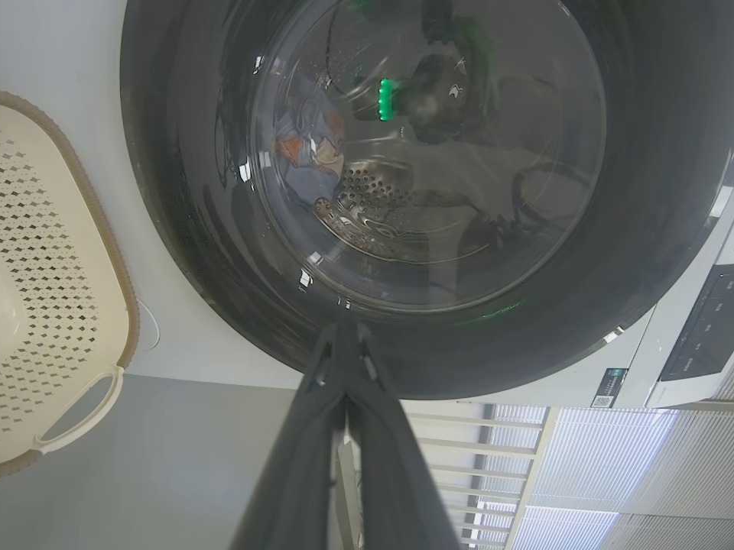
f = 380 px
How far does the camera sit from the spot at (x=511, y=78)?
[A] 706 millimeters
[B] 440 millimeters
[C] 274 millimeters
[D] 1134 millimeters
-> C
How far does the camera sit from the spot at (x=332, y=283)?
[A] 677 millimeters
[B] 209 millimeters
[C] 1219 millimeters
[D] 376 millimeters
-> D
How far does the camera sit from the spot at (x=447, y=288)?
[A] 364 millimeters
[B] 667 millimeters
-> A
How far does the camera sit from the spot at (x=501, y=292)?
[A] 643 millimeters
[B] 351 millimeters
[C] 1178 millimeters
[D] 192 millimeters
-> B
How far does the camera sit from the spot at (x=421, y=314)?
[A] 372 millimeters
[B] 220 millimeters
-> A
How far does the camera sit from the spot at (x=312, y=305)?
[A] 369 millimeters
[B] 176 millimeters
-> A
